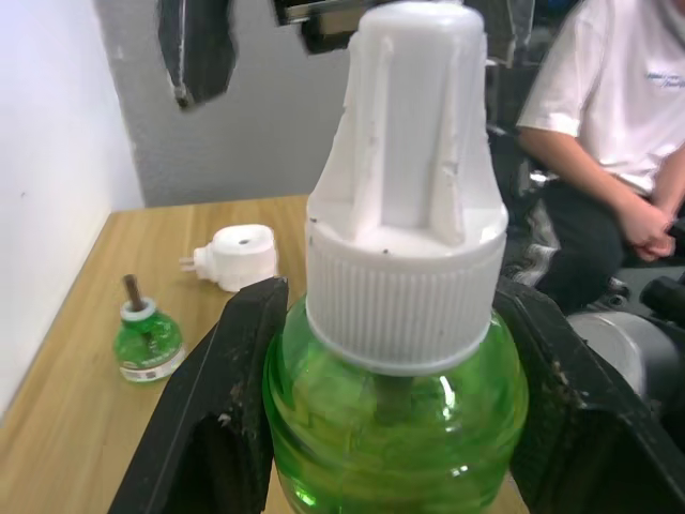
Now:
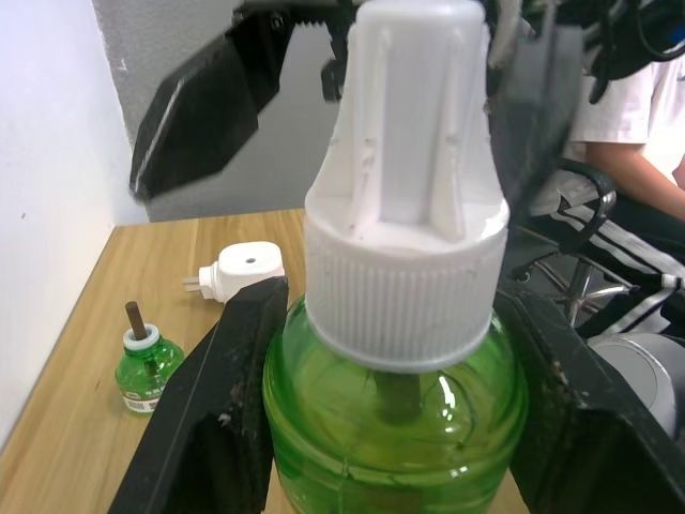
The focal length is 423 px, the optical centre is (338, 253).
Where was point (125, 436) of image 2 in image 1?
[123, 402]
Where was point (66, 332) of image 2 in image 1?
[65, 308]
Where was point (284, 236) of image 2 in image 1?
[277, 220]
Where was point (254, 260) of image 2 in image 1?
[247, 242]
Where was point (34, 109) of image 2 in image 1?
[33, 93]
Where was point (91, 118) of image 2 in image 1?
[88, 103]
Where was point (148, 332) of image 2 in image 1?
[144, 305]
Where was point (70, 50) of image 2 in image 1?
[67, 36]
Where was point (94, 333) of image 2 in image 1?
[92, 309]
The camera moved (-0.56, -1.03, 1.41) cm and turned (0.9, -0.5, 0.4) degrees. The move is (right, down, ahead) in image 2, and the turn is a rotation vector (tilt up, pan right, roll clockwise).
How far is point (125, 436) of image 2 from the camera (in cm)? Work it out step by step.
Same point in image 1: (123, 402)
Lens distortion: small
Corrected for the turn = (123, 402) rotated by (-0.9, 0.5, -0.4) degrees = (127, 410)
Shift in y = 410 - 436 = -26 px
Pixels from centre = 410 - 253 = 157 px
Depth = (focal length * move down - pixels from centre * move ahead) / shift = (423 * (-1.03) - 157 * 1.41) / (-26) = (-435.69 - 221.37) / (-26) = -657.06 / (-26) = 25.3 cm
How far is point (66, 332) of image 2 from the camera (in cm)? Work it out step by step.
Same point in image 1: (65, 308)
Lens distortion: small
Corrected for the turn = (65, 308) rotated by (-0.9, 0.5, -0.4) degrees = (70, 316)
Shift in y = 316 - 332 = -16 px
Pixels from centre = 316 - 253 = 63 px
Depth = (focal length * move down - pixels from centre * move ahead) / shift = (423 * (-1.03) - 63 * 1.41) / (-16) = (-435.69 - 88.83) / (-16) = -524.52 / (-16) = 32.8 cm
